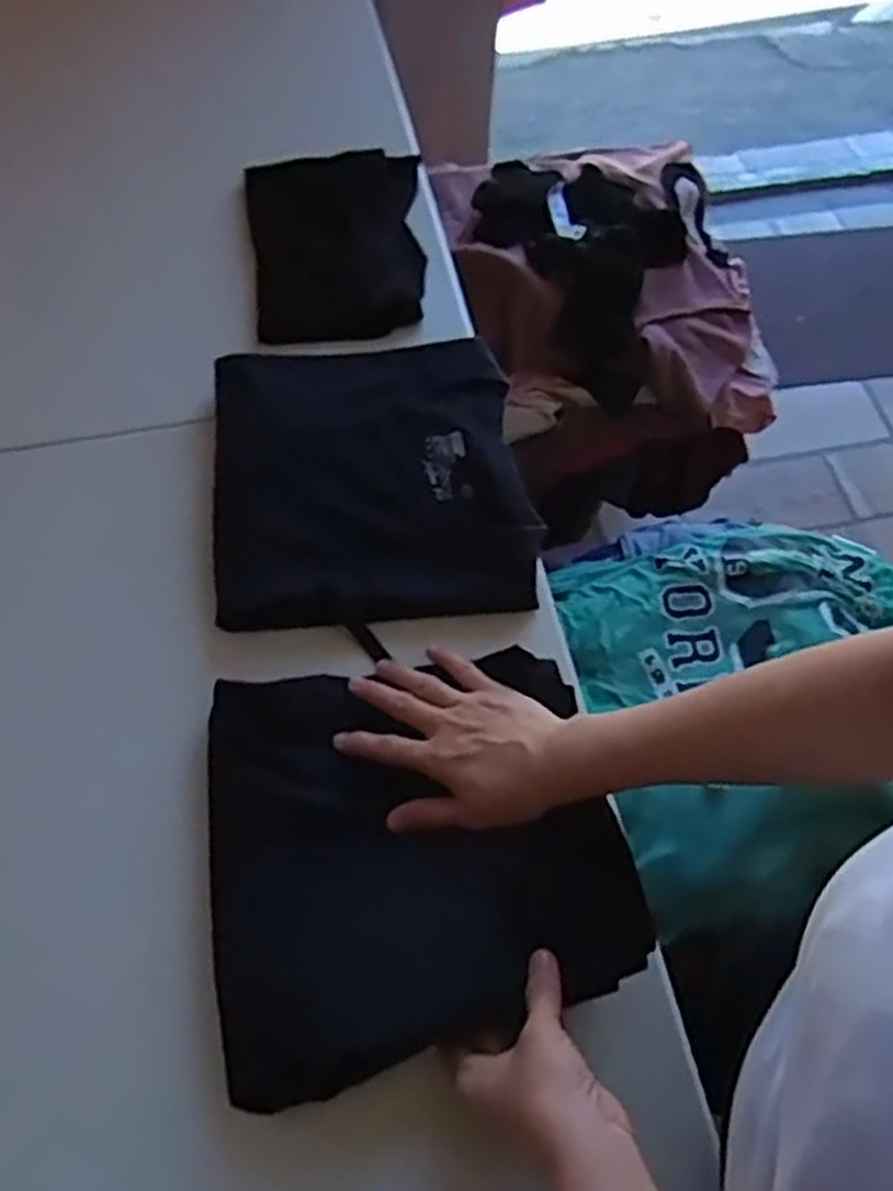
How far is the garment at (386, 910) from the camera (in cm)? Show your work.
Edges: (211, 916), (650, 916)
Physical size ≈ 25.5 cm
Size in the image = 650 - 211 = 439 px
Focal length ≈ 860 px
Distance from the camera = focal length × physical size / size in the image = 860 × 25.5 / 439 = 50.0 cm
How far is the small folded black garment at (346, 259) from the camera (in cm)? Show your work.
Edges: (345, 151), (345, 342)
Physical size ≈ 16.5 cm
Size in the image = 342 - 151 = 191 px
Distance from the camera = focal length × physical size / size in the image = 860 × 16.5 / 191 = 74.3 cm
